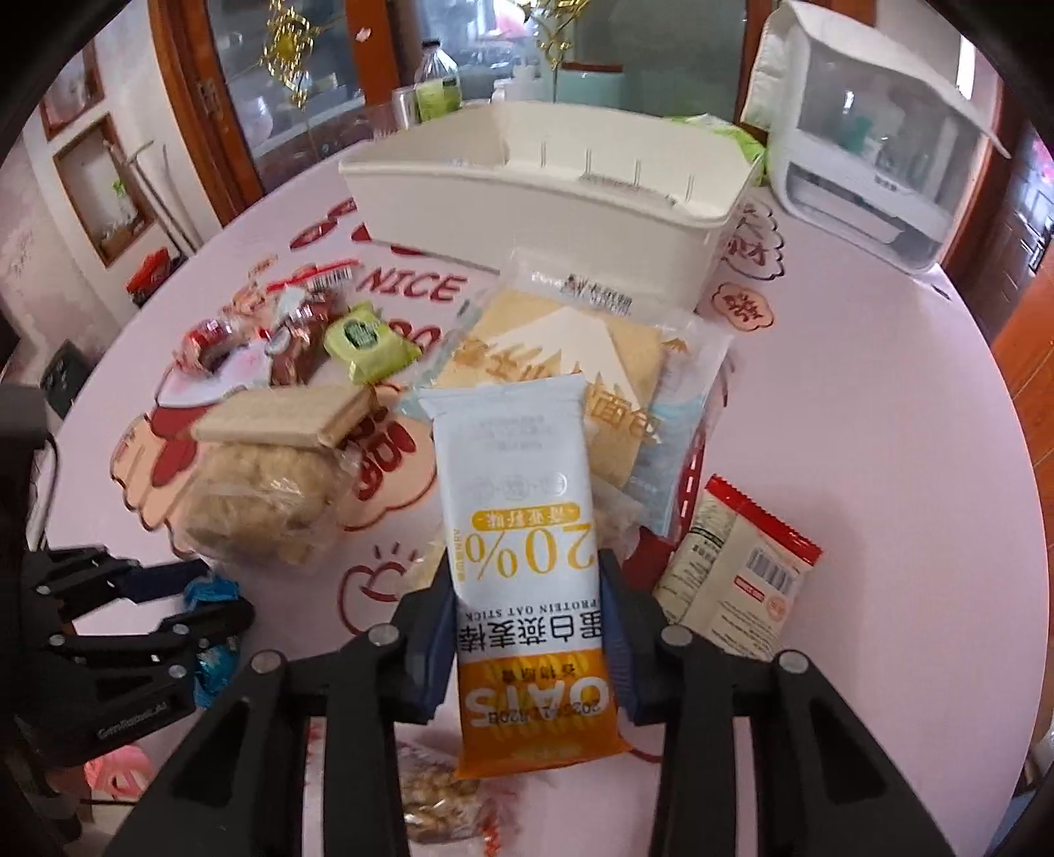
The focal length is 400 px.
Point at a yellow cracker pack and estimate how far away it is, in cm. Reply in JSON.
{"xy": [535, 691], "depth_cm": 8.8}
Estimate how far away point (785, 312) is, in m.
0.249
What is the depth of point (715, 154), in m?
0.279
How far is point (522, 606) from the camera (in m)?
0.095
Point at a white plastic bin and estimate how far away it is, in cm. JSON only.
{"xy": [667, 186], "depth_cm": 33.8}
